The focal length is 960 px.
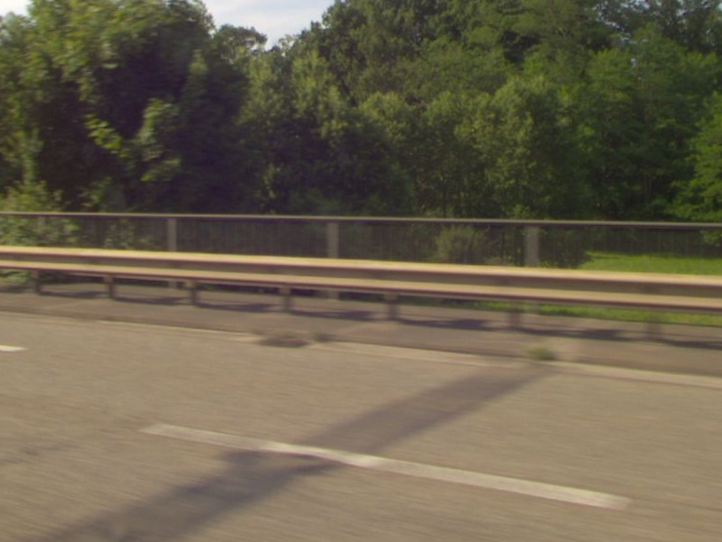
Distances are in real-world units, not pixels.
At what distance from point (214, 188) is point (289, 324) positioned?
9.24m

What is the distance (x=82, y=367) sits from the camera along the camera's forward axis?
8194mm

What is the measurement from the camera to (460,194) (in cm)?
7251

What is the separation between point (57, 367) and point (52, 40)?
1269cm

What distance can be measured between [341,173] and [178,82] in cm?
2177

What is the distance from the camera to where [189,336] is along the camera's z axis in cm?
1004

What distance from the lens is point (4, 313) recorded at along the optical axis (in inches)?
460

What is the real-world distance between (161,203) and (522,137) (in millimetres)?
49977

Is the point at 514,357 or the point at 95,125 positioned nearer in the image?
the point at 514,357

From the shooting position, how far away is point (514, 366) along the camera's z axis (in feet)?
28.8

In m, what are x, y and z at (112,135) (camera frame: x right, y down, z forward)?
(-4.96, -2.59, 18.55)

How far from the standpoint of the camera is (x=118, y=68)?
17027mm

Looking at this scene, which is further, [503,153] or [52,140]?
[503,153]

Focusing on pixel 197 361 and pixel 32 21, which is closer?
pixel 197 361

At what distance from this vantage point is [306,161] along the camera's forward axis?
40013 millimetres

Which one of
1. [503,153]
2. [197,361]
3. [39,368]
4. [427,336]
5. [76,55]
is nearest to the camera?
[39,368]

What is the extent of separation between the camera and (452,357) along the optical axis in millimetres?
9122

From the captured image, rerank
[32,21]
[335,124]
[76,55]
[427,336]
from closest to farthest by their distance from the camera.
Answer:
[427,336]
[76,55]
[32,21]
[335,124]

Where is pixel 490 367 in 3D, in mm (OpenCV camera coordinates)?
(1110, 799, 8624)

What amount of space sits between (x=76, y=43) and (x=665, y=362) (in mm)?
13252

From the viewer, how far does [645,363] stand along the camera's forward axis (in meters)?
8.62

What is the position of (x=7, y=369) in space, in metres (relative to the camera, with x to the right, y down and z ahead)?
(-3.02, 0.82, 7.99)

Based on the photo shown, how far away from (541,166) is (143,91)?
51.7m
